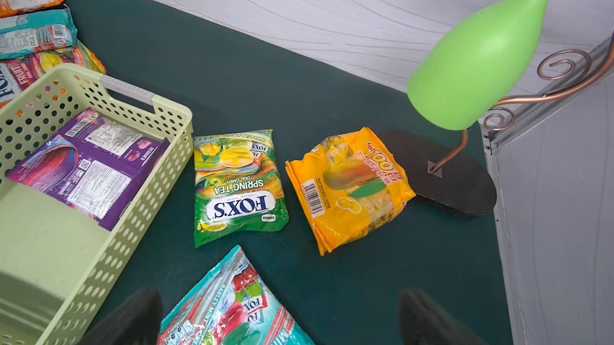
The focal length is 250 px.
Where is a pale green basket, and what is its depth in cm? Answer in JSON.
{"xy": [17, 268], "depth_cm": 29.9}
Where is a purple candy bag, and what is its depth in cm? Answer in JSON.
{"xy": [91, 166], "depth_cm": 35.0}
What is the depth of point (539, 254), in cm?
43.5
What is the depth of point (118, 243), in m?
0.28
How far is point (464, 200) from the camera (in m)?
0.43
